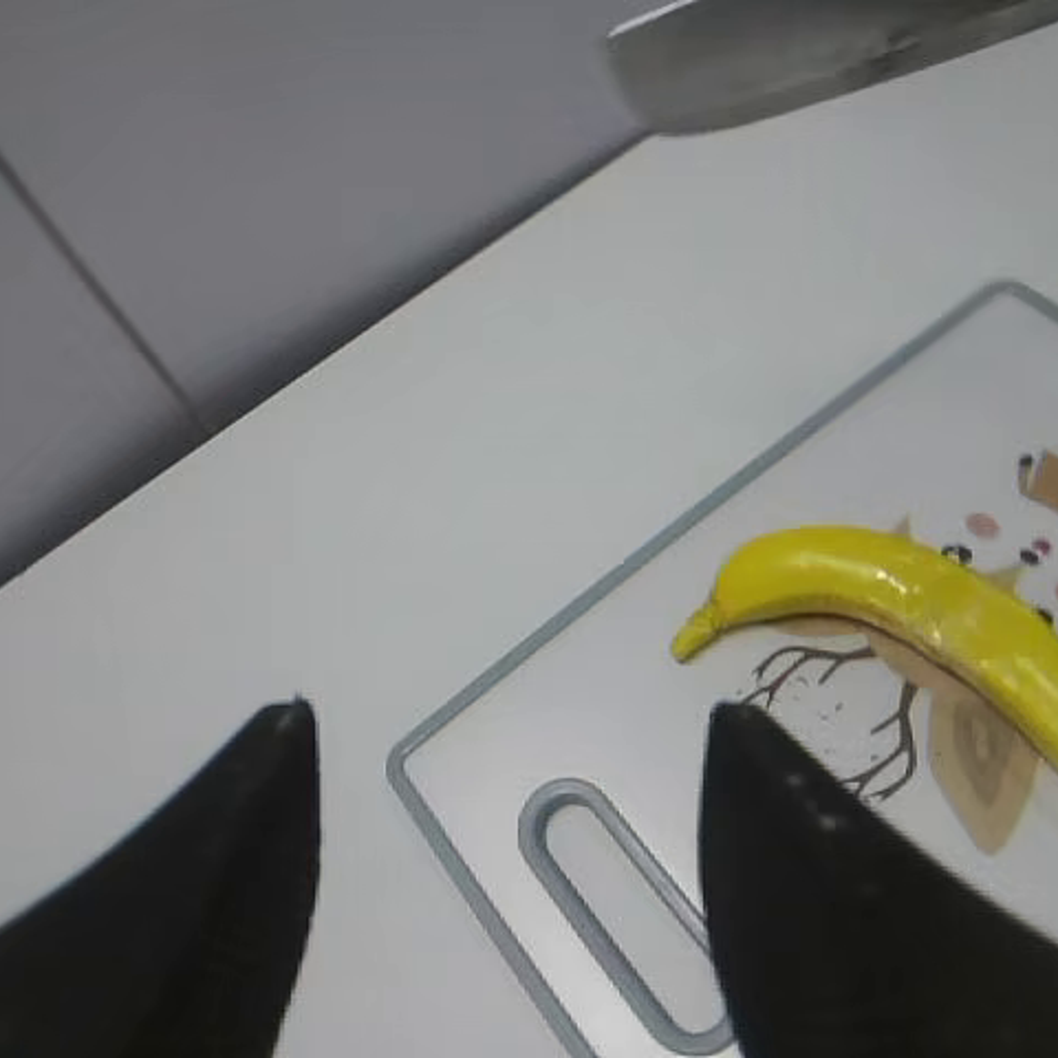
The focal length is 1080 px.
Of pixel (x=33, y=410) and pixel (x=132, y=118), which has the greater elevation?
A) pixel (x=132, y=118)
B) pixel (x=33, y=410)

A

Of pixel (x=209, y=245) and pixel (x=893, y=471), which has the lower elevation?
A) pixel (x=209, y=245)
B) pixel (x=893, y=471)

B

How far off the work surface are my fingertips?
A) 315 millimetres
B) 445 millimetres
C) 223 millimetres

A

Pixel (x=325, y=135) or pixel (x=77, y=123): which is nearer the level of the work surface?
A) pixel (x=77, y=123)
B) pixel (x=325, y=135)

B

